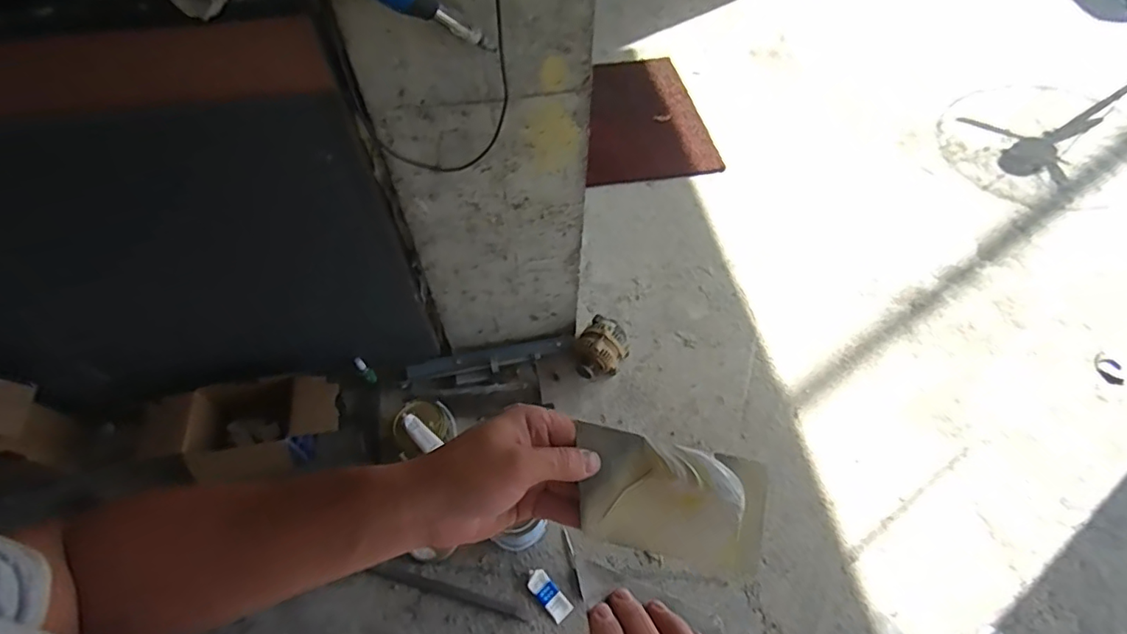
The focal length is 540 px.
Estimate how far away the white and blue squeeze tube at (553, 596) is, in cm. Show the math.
Edge pixels: (531, 573), (567, 616)
Physical size ~ 14.6 cm
Apparent size = sqrt((567 - 531)**2 + (616 - 573)**2) = 56 px
Distance = focal length * physical size / apparent size = 540 * 14.6 / 56 = 140.8 cm
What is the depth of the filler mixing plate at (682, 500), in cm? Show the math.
Edge pixels: (578, 484), (763, 527)
Physical size ~ 13.0 cm
Apparent size = sqrt((763 - 578)**2 + (527 - 484)**2) = 190 px
Distance = focal length * physical size / apparent size = 540 * 13.0 / 190 = 36.9 cm
